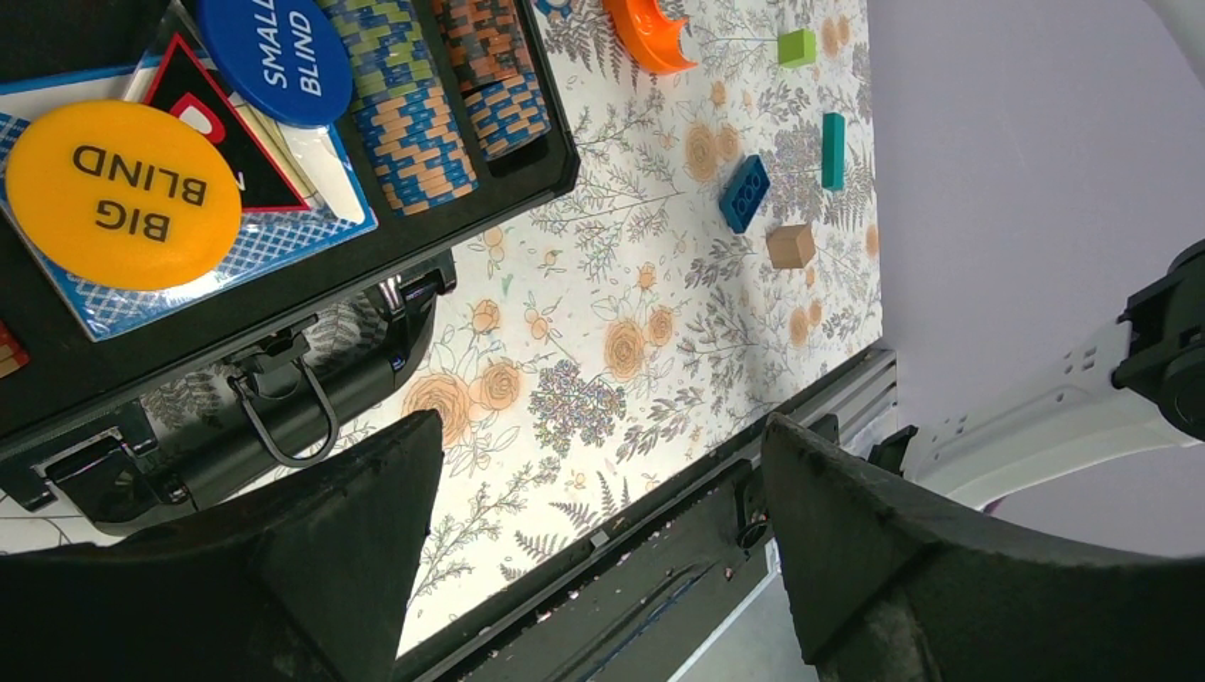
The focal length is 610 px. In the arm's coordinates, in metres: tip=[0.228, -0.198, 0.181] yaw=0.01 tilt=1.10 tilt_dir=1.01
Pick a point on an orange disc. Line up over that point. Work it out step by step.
Orange disc: at (118, 183)
Where the gripper would land: (333, 386)
Error right in the image ≈ -0.078 m
Error up in the image ≈ 0.060 m
Image right, in the arm's axes = (cos(yaw), sin(yaw)) = (cos(0.01), sin(0.01)) = (1.000, 0.010)
Image up, in the arm's axes = (-sin(yaw), cos(yaw)) = (-0.010, 1.000)
Move = error right × image right + error up × image up = -0.078 × (1.000, 0.010) + 0.060 × (-0.010, 1.000) = (-0.079, 0.059) m
New position = tip + move = (0.228, -0.198) + (-0.079, 0.059) = (0.149, -0.139) m
Length of the move = √((-0.079)² + 0.059²) = 0.099 m
Already lined up (within 0.02 m)? 0.099 ≥ 0.02, so no
